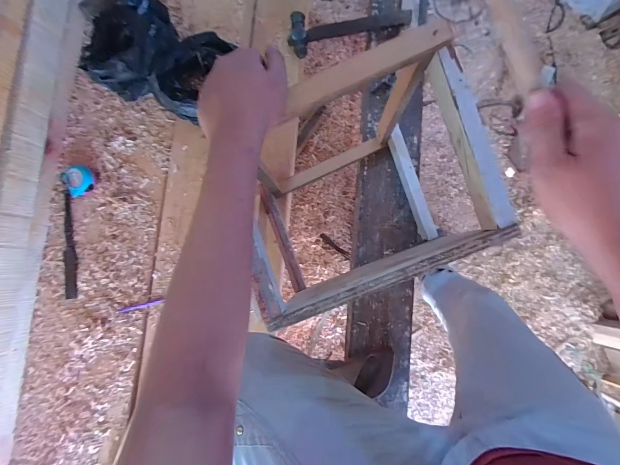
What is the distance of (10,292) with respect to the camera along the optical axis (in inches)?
23.97

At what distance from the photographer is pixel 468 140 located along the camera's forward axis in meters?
0.357

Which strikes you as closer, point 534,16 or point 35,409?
point 35,409

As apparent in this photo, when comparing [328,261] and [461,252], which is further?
[328,261]

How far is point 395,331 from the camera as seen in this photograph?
646 millimetres

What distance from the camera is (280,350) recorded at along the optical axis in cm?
48.9

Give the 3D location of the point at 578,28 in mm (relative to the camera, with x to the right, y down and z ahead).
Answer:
(990, -752, 1135)

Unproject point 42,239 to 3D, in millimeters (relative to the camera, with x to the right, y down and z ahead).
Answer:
(-596, 15, 687)

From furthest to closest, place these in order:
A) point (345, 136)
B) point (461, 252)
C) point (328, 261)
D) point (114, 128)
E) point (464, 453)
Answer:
point (345, 136) > point (328, 261) > point (114, 128) > point (464, 453) > point (461, 252)

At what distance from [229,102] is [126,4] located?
0.579m

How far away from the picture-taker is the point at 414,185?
624 mm

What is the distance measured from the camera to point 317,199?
97.2cm

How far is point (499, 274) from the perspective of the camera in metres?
1.145

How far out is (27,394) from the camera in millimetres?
638

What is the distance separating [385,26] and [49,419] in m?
1.126

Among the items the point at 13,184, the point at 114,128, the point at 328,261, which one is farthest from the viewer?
the point at 328,261

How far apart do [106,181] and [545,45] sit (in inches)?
60.43

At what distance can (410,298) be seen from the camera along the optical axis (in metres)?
0.652

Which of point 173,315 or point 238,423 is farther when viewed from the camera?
point 238,423

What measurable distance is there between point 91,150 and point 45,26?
25.6cm

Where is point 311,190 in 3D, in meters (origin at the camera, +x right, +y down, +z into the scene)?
(0.005, -0.133, 0.971)

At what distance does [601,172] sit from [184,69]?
2.316 feet

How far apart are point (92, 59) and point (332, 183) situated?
665mm
